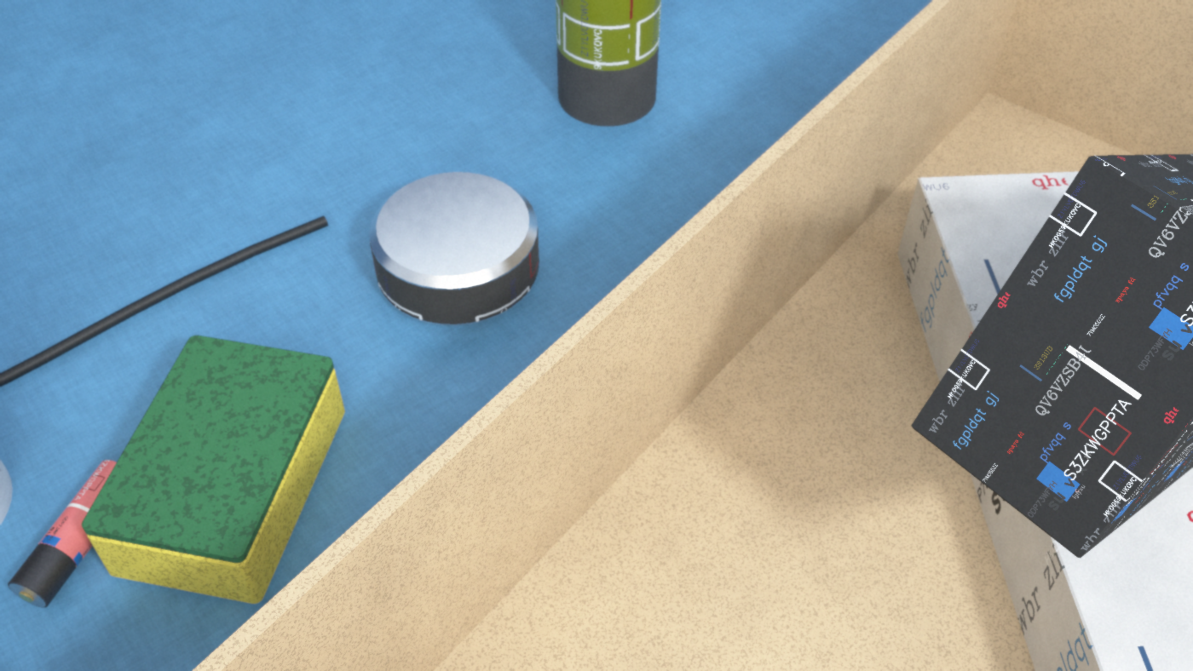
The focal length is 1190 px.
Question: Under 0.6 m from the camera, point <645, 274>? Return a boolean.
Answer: True

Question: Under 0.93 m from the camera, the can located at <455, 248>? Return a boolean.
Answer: True

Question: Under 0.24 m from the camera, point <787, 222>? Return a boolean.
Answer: False

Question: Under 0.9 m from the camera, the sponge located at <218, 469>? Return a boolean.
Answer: True

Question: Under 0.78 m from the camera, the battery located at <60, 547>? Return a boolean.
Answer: True

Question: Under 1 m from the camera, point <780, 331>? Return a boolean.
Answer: True

